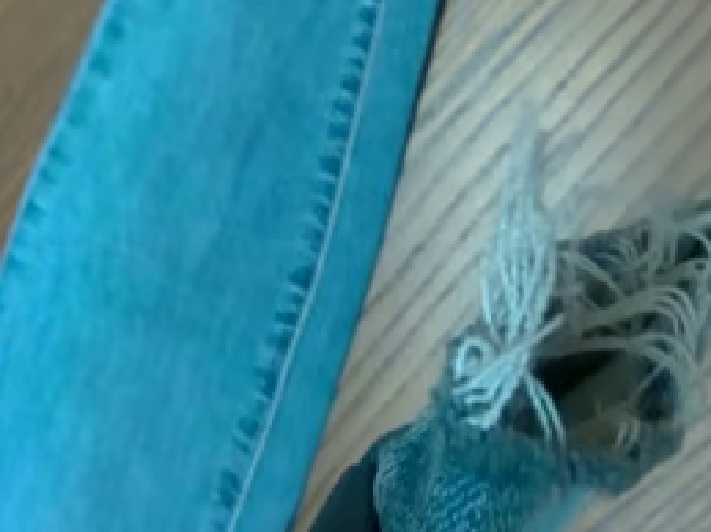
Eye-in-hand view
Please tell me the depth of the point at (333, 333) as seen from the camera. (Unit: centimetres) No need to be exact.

36 centimetres

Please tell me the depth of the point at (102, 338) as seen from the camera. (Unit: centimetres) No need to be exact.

39 centimetres

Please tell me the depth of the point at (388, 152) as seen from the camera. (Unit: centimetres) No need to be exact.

34 centimetres

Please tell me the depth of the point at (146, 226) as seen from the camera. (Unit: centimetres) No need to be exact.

38 centimetres

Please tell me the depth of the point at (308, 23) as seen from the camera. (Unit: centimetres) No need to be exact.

34 centimetres

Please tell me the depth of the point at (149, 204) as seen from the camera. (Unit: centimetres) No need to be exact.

38 centimetres

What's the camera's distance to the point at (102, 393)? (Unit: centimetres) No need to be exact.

40 centimetres

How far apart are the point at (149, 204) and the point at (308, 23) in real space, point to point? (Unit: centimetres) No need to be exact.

10 centimetres

